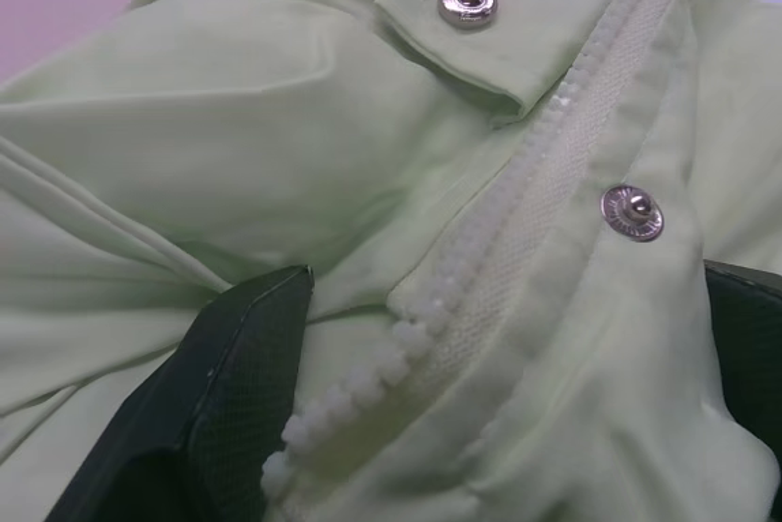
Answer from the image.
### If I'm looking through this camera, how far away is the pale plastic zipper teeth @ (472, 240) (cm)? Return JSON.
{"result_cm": 7.7}

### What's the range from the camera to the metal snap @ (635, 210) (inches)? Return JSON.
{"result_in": 3.2}

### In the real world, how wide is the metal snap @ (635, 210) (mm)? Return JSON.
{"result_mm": 11}

